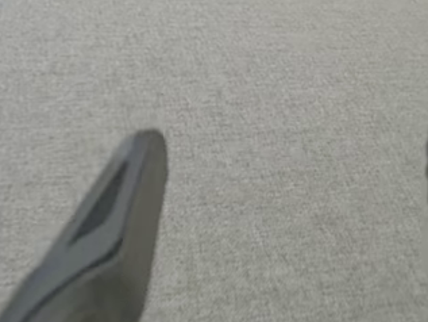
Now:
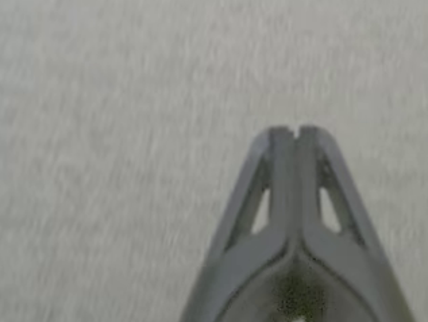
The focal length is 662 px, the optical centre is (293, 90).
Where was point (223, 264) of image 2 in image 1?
on the gripper
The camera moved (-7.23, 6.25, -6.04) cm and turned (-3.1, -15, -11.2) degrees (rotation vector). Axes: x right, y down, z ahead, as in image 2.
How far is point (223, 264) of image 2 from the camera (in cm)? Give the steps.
Match in image 1: it moves with the camera, so can't triangulate
Depth ≈ 7.6 cm
